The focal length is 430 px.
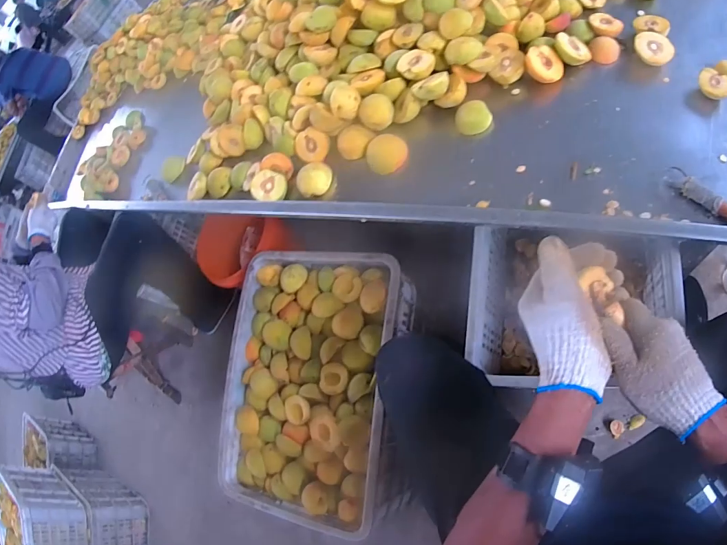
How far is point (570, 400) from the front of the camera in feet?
1.010

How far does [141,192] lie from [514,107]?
920mm

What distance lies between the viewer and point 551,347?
0.323 m

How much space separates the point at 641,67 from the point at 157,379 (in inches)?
59.98

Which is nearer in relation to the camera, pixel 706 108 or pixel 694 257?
pixel 706 108

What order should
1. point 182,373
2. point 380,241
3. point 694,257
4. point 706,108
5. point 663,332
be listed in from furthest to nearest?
point 182,373 > point 380,241 > point 694,257 > point 706,108 > point 663,332

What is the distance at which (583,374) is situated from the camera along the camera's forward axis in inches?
12.01

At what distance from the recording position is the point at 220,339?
1.236m

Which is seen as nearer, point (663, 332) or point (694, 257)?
point (663, 332)

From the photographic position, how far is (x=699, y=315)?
70.5 centimetres

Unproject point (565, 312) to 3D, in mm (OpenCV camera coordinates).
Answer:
(165, 34, 321)

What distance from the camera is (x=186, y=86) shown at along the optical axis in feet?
3.731

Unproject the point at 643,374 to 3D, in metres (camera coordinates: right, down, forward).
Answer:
(0.231, 0.090, 0.294)

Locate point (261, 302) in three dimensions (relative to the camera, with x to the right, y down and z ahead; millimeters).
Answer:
(-228, 65, 924)

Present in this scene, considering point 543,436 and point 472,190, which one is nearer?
point 543,436

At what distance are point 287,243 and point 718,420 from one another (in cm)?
93.2

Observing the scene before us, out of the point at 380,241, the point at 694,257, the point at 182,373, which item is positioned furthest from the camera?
the point at 182,373

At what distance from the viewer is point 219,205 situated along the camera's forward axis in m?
0.776

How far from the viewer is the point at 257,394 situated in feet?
2.747

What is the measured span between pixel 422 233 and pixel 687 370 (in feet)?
2.636

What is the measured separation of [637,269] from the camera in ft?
2.662

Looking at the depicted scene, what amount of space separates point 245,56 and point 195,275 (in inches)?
25.43

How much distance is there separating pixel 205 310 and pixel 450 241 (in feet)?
2.512
